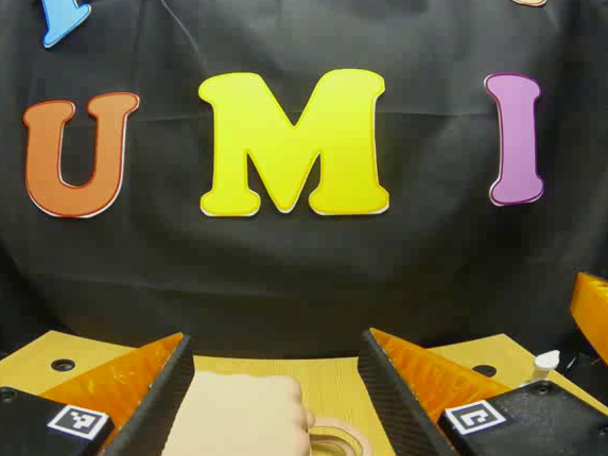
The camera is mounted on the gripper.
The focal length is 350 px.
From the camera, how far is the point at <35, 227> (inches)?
22.9 inches or so.
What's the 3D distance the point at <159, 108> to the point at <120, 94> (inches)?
About 4.0 inches, straight-line.
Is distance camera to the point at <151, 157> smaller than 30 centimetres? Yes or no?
no
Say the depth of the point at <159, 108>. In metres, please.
It's 0.568 metres away.
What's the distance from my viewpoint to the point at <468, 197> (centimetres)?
Roughly 62.3 centimetres from the viewpoint.
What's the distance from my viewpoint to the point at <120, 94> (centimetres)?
Roughly 55.7 centimetres.
